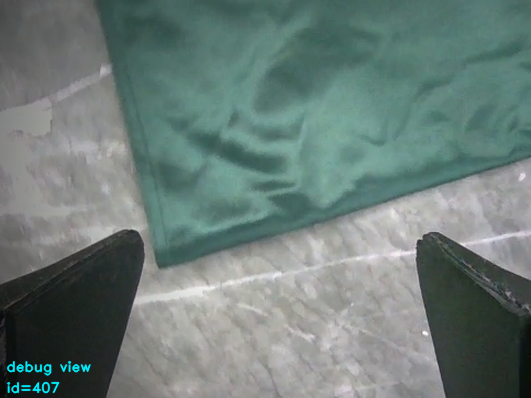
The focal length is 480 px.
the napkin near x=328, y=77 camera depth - 0.253 meters
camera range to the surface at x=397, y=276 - 0.268 meters
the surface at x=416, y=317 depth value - 0.271 meters
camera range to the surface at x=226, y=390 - 0.263 meters
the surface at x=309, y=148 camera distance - 0.252 meters
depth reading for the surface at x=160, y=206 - 0.236 meters
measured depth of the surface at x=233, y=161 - 0.246 meters
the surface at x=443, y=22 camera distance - 0.258 meters
